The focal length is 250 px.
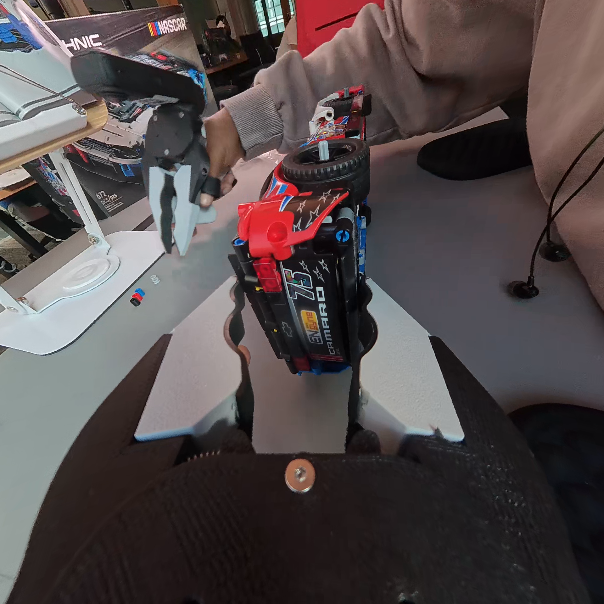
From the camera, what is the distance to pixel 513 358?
0.546 ft

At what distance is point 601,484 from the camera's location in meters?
0.107

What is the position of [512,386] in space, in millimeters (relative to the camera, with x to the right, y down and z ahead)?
(129, 52, 155)

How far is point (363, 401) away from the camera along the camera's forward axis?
71 millimetres

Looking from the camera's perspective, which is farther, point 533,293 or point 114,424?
point 533,293

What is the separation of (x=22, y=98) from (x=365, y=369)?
1.297 feet

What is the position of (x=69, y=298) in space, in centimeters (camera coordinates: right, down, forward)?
(-29.6, -0.5, 32.2)

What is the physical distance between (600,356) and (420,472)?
0.192 m

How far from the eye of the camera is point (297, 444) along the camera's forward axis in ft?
0.518

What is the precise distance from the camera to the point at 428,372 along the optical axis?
7.7 cm

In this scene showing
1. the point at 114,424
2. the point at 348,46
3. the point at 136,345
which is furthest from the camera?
the point at 348,46

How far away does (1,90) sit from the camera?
233 millimetres

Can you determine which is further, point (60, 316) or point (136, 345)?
point (60, 316)

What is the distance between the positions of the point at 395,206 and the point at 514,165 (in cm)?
15.7

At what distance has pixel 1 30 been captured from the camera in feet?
0.788

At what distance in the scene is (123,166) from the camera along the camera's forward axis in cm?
50.3

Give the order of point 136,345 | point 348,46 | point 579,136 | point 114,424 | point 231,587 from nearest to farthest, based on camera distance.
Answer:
point 231,587 → point 114,424 → point 579,136 → point 136,345 → point 348,46

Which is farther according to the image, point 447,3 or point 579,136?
point 447,3

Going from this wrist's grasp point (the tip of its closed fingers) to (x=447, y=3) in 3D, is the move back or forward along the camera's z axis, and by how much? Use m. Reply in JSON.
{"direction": "forward", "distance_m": 0.098}

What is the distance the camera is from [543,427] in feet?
0.408

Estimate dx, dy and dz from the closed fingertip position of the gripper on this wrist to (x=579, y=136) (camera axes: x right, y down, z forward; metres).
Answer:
(0.198, -0.103, 0.028)

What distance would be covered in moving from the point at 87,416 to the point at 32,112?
294 millimetres

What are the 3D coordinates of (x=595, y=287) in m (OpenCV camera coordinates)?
(0.213, -0.011, 0.183)

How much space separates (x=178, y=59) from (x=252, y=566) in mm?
784

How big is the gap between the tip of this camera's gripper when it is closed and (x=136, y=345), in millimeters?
194

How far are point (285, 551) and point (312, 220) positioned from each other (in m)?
0.093

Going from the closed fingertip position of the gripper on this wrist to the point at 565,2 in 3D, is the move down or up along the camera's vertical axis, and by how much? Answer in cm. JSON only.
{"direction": "up", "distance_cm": 21.0}
